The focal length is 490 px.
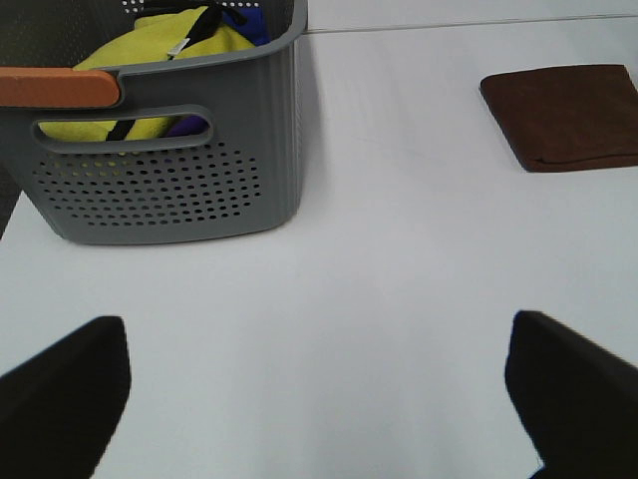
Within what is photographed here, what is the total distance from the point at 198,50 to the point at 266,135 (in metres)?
0.155

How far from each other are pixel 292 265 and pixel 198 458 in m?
0.159

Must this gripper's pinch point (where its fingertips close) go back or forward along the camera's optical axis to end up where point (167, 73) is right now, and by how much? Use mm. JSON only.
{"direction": "forward", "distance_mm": 167}

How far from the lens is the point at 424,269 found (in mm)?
409

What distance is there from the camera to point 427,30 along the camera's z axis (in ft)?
2.128

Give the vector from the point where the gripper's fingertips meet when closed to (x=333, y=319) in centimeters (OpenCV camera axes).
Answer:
(1.3, 4.8, 26.2)

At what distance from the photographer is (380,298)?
393 mm

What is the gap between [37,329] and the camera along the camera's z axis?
0.385m

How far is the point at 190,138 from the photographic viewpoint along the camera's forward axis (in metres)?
0.337

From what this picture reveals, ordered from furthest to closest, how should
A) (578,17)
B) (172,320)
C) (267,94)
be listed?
(578,17), (172,320), (267,94)

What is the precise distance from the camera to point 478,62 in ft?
1.961

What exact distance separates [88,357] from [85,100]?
22.9 centimetres

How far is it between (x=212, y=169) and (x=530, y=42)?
46.8 cm

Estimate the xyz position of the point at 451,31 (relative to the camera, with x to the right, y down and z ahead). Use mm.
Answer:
(174, -242, 645)

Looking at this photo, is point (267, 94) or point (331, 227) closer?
point (267, 94)

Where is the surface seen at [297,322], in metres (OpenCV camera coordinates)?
(-0.015, 0.082, 0.383)

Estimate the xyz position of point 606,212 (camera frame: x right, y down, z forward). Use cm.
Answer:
(25.9, -0.5, 44.4)

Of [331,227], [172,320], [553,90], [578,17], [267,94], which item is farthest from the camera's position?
[578,17]

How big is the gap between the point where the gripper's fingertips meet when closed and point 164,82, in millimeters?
225

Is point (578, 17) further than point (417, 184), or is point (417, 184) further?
point (578, 17)

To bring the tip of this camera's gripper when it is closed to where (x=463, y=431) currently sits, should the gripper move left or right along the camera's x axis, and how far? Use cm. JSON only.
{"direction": "right", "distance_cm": 9.7}

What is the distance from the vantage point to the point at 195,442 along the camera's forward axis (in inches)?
12.98

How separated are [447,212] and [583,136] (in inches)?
6.74

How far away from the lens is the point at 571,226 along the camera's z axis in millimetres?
435

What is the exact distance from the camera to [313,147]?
512mm

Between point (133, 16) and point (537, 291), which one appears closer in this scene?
point (537, 291)

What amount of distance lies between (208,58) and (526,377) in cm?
24.3
